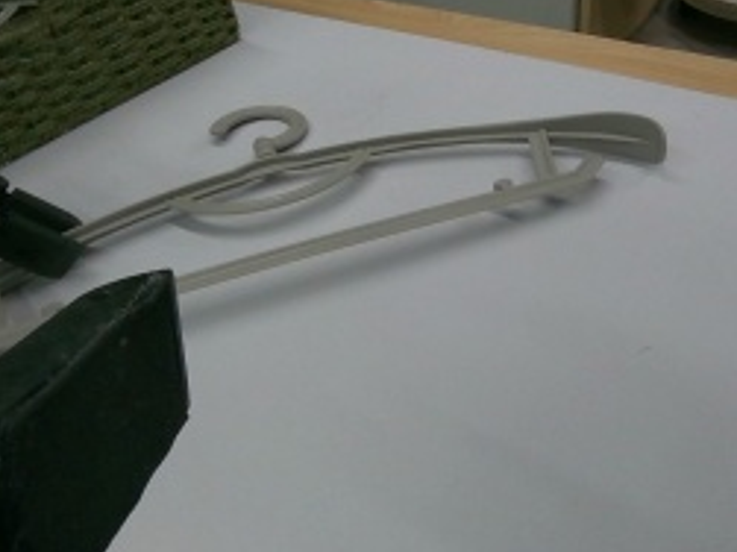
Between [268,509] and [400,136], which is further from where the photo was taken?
[400,136]

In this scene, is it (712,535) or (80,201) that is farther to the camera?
(80,201)

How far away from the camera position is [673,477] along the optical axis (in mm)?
216

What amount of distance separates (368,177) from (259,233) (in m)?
0.072

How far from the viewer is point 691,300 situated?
0.269m

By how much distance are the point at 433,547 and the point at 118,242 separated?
0.806ft

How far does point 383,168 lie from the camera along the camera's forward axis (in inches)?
14.94

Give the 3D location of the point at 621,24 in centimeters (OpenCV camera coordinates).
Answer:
(67.5, -67.2, 162.6)

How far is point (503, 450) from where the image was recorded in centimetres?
23.5

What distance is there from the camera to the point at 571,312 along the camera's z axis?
0.276m

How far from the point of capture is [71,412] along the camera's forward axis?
0.070 m

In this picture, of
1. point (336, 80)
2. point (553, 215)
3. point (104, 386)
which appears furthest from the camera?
point (336, 80)

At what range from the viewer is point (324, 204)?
1.190 feet

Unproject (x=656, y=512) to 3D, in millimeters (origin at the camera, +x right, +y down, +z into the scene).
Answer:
(97, 79, 208)

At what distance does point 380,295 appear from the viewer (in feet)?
0.995

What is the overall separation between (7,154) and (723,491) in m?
0.458

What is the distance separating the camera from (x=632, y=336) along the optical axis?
0.262 metres

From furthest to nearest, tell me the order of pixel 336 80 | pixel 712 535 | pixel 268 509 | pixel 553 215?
1. pixel 336 80
2. pixel 553 215
3. pixel 268 509
4. pixel 712 535

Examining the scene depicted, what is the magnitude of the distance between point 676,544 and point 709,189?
196mm

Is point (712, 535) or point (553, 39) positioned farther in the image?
point (553, 39)

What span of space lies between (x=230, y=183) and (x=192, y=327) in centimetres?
11.0

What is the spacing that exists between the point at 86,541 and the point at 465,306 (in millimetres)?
229

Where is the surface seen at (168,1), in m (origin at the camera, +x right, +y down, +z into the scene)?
(-0.151, -0.210, 0.493)
